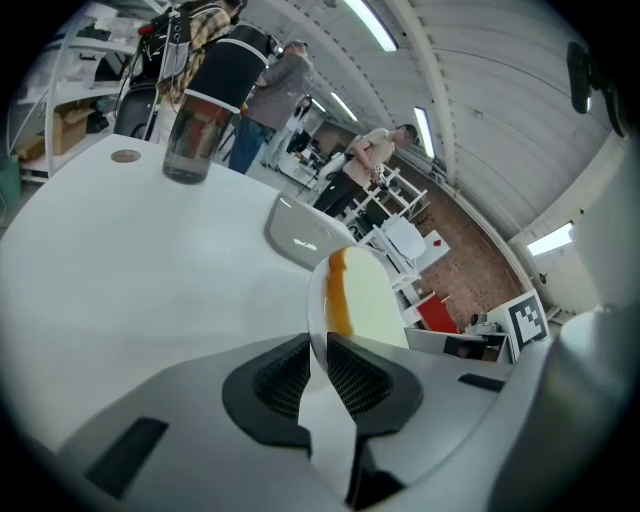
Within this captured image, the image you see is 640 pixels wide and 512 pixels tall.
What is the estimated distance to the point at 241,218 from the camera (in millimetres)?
243

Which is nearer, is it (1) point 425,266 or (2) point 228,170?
(2) point 228,170

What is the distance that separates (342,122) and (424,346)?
7.097 m

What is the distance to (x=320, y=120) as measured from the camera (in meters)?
5.020

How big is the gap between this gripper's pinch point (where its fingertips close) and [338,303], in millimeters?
19

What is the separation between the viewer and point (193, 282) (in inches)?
5.17

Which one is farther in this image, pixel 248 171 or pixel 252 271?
pixel 248 171

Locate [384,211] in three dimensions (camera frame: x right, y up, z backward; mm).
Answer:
(1622, 1139, -3507)

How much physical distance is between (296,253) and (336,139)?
6.479 m

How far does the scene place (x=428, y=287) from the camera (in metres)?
3.085

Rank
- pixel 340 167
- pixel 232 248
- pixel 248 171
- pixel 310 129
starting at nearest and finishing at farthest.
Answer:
pixel 232 248, pixel 340 167, pixel 248 171, pixel 310 129

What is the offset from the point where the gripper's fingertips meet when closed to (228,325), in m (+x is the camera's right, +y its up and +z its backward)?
(-0.100, -0.016, -0.022)

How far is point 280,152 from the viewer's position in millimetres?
2788

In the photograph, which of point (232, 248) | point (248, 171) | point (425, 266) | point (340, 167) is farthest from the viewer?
point (425, 266)

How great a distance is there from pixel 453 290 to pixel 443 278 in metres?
0.359

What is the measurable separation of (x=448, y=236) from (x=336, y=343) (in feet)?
13.732

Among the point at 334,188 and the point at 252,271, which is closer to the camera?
the point at 252,271

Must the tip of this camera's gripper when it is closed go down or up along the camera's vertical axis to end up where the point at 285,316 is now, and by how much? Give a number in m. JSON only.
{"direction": "down", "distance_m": 0.023}

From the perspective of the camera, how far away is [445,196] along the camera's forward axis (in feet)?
9.820

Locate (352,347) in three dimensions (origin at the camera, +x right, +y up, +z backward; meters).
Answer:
(0.019, -0.051, -0.077)

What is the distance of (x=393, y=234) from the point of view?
4.683 ft

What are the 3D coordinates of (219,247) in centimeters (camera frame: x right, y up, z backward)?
(-13.2, 1.3, -18.0)

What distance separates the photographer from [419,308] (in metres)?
2.731

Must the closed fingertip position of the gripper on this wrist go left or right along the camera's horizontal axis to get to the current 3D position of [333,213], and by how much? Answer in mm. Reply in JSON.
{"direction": "right", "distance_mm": 180}

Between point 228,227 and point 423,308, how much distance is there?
355.6cm

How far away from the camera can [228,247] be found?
0.190 metres

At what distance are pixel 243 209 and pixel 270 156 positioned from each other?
327.2 cm
